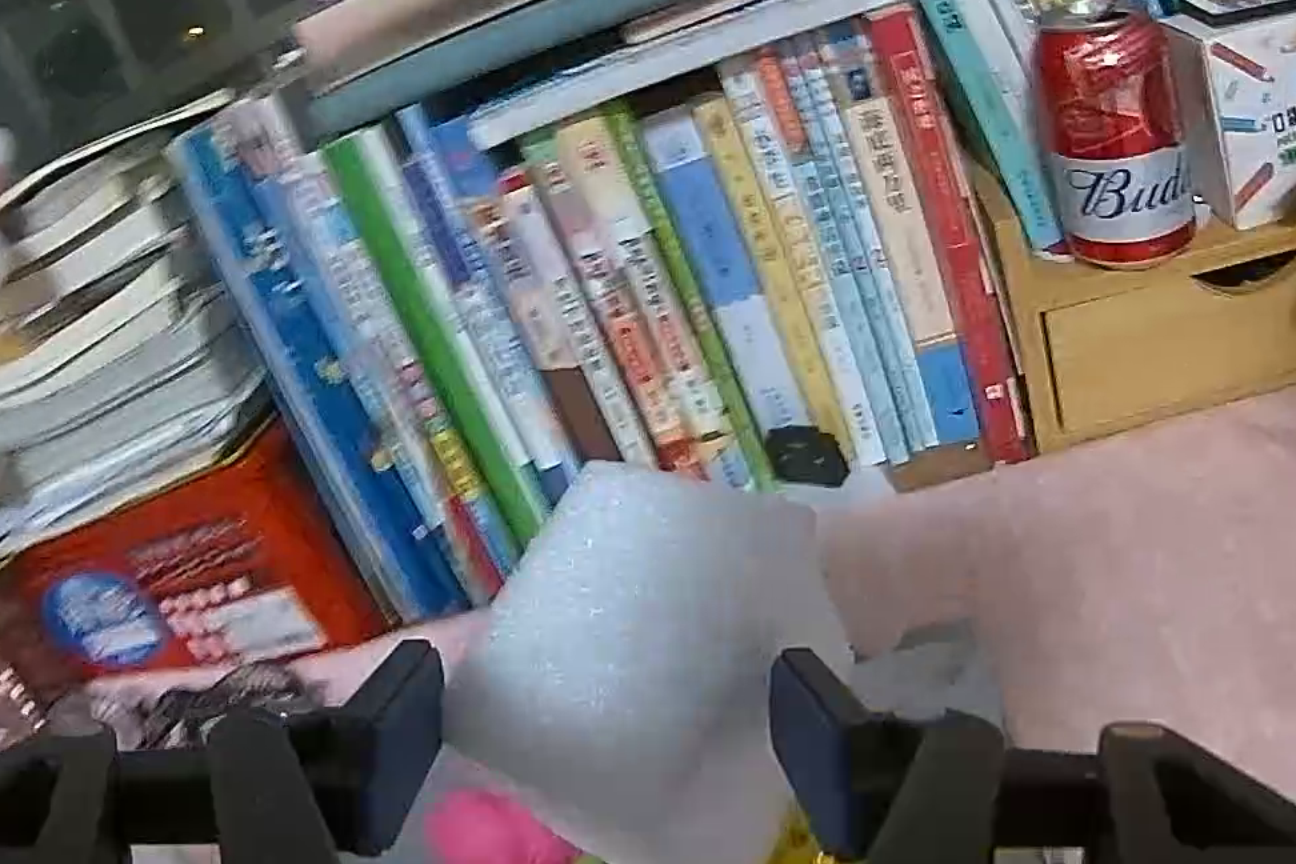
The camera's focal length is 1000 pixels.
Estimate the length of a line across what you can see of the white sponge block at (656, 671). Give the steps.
Real span ≈ 5.7 cm
Opposite edges: (572, 840), (745, 494)
Span in the image = sqrt((745 - 572)^2 + (840 - 494)^2) = 387 px
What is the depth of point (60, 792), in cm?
7.1
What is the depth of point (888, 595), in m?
0.423
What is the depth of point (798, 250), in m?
0.464
